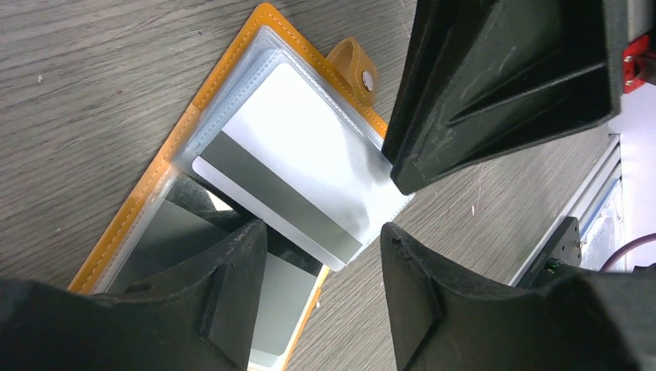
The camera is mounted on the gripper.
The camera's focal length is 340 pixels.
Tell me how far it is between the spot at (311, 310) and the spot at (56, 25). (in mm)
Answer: 161 mm
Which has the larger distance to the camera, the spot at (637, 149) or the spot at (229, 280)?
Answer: the spot at (637, 149)
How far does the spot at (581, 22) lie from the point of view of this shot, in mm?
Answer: 99 mm
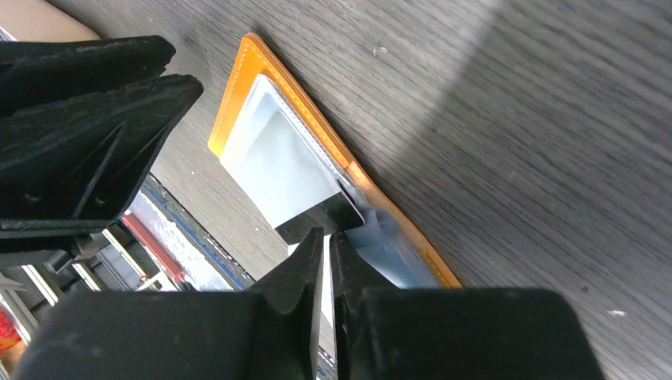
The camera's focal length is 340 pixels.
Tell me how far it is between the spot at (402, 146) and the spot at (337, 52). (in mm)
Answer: 34 mm
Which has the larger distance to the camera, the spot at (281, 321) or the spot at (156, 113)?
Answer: the spot at (156, 113)
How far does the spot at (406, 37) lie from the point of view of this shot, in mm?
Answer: 84 mm
